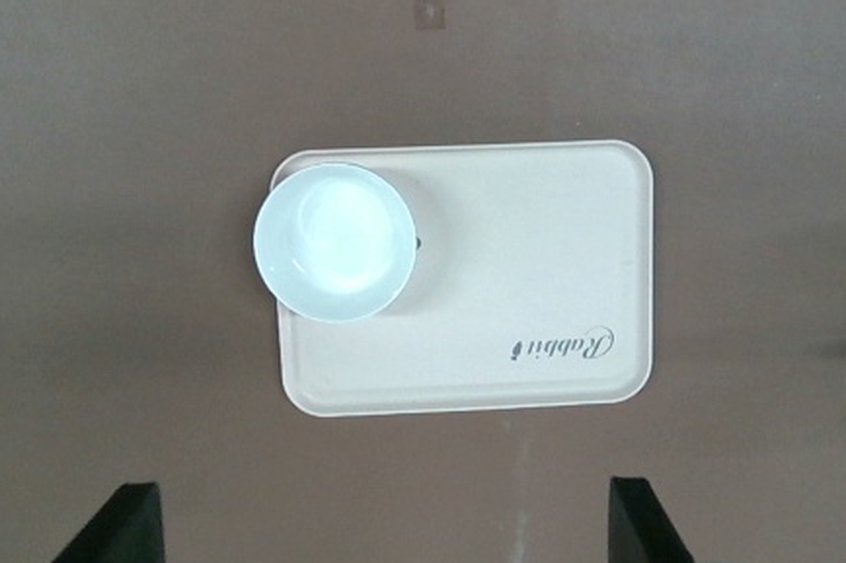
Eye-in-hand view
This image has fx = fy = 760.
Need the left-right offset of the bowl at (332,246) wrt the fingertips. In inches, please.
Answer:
left 2.8 in
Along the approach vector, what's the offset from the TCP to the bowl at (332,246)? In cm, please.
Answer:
43.0 cm
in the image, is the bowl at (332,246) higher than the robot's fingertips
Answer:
yes
